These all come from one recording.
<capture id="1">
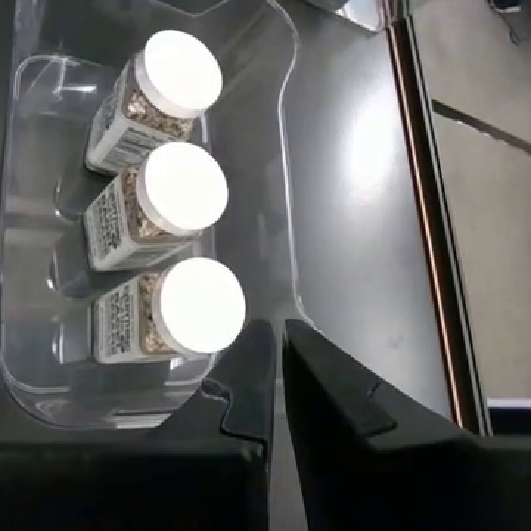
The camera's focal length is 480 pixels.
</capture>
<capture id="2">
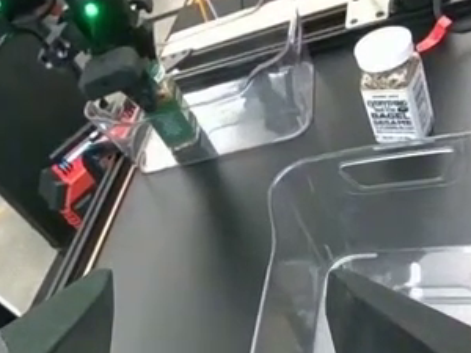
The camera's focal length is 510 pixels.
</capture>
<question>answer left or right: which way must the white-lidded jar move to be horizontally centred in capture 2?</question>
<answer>Left.</answer>
